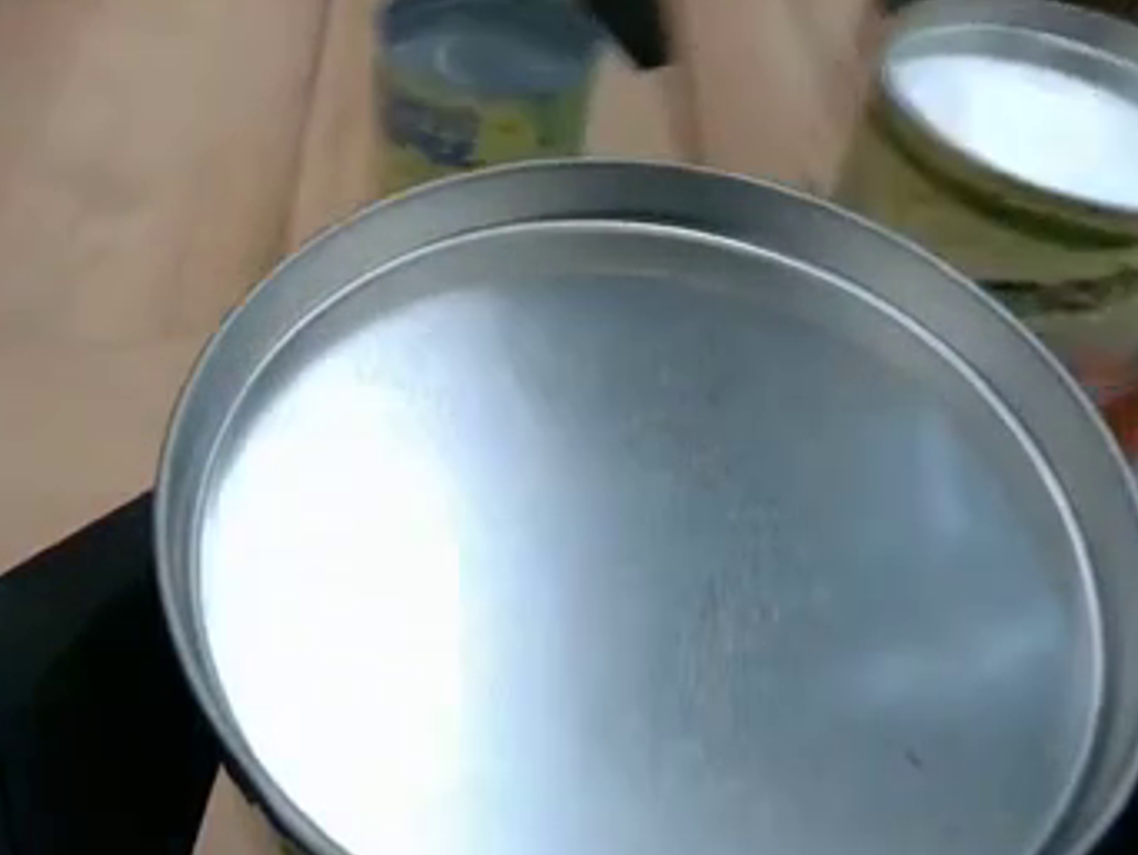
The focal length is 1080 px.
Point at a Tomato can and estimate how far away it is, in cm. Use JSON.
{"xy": [1063, 154], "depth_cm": 17.9}
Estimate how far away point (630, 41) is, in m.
0.220
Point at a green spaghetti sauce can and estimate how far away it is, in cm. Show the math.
Pixel: (487, 41)
Endpoints: (377, 83), (590, 83)
Span in the image = 590 − 377 = 213 px
Physical span ≈ 5.7 cm
Depth = focal length × physical span ÷ span in the image = 1080 × 5.7 ÷ 213 = 28.9 cm
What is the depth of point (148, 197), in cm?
35.9
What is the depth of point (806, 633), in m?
0.083
